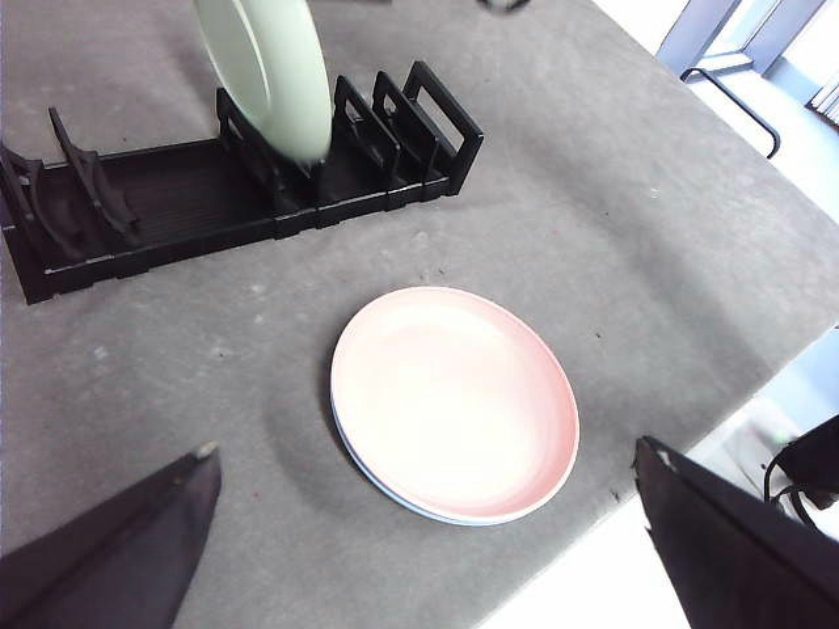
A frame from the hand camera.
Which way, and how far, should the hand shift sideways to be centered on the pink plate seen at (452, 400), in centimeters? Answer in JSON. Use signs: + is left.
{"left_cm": -1.8}
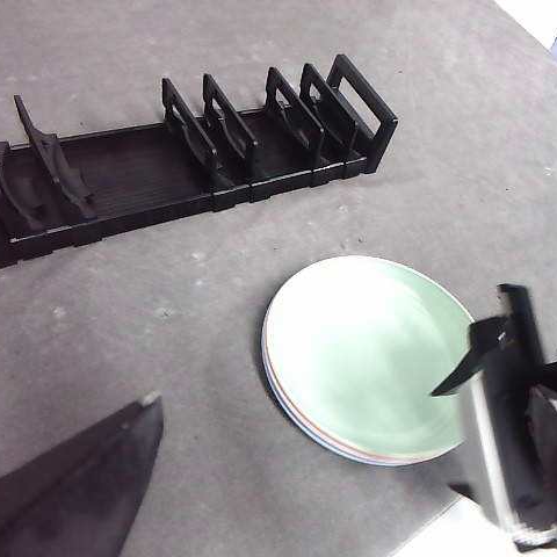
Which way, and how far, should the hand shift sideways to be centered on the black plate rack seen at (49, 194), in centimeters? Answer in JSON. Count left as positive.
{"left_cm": 26.3}
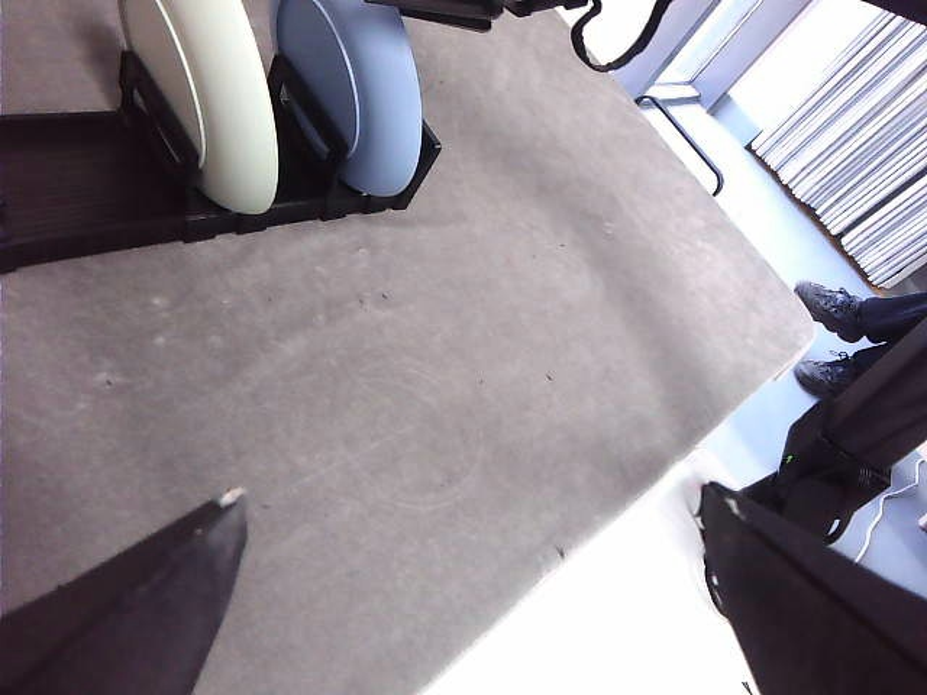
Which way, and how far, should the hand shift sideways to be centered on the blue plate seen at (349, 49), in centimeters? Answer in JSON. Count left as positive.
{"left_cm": 8.2}
